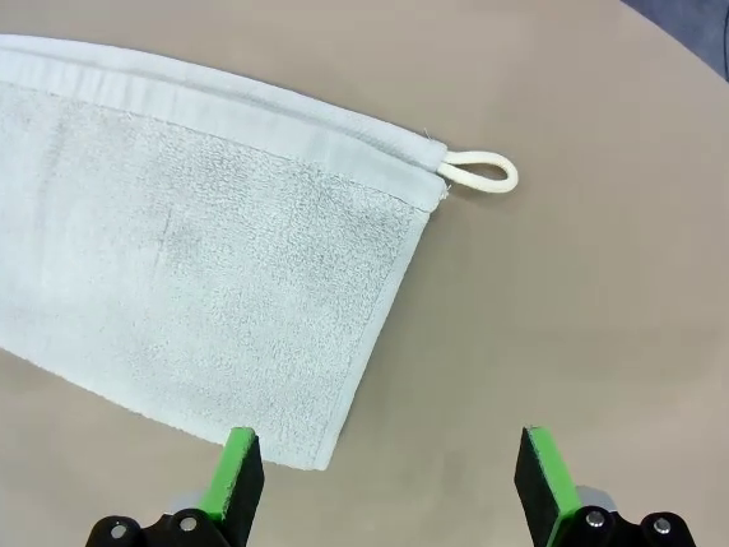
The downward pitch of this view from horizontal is 79 deg.
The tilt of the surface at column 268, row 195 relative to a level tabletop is 3 deg.
